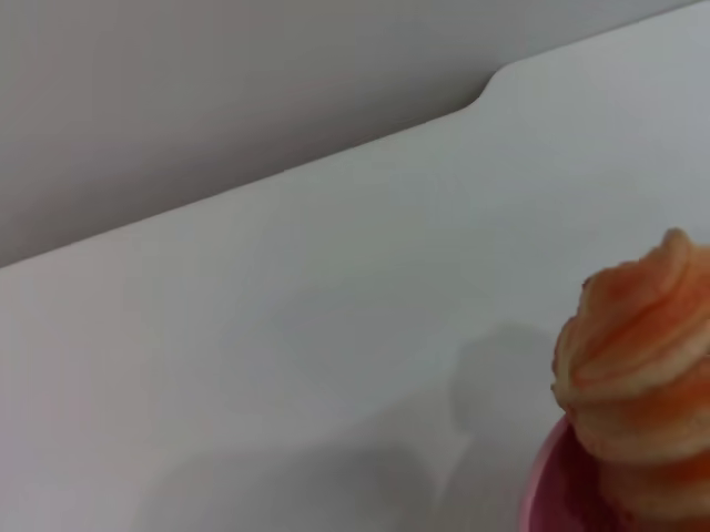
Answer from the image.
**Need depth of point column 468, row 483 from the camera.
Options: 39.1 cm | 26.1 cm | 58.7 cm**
26.1 cm

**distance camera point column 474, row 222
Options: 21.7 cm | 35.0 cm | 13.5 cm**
35.0 cm

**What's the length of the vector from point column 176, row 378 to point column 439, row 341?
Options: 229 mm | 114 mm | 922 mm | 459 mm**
114 mm

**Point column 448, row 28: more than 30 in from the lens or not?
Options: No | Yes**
No

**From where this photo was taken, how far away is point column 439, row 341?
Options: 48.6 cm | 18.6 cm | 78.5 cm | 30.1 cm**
30.1 cm

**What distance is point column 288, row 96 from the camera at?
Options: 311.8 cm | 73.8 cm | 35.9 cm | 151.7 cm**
35.9 cm

